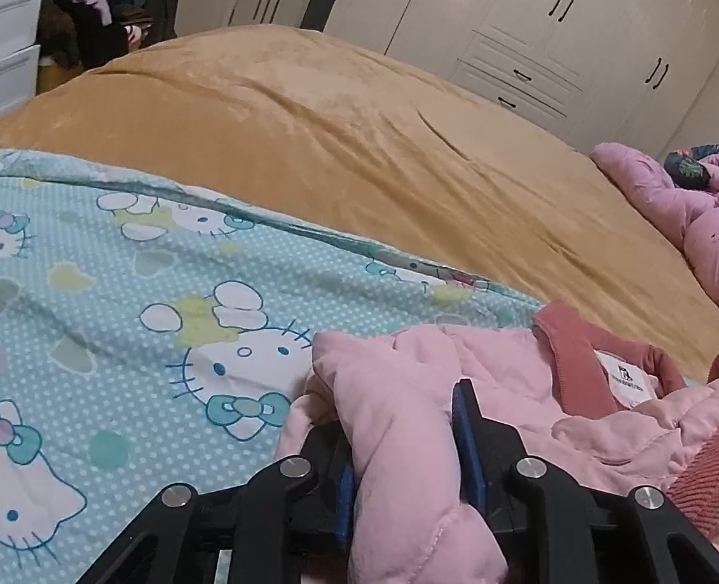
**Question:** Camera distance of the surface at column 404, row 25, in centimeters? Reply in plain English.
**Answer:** The camera is separated from the surface at column 404, row 25 by 188.3 centimeters.

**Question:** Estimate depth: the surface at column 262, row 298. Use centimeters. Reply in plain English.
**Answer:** The camera sees the surface at column 262, row 298 at a depth of 26.9 centimeters.

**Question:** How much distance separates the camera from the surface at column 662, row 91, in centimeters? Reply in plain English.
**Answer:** The range from the camera to the surface at column 662, row 91 is 177.1 centimeters.

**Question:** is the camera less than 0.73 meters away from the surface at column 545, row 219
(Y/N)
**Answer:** Y.

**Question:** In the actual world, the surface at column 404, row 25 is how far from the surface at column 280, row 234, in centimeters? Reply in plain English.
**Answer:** Straight-line distance, the surface at column 404, row 25 to the surface at column 280, row 234: 217.9 centimeters.

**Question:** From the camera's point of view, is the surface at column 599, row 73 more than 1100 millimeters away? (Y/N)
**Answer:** Y.

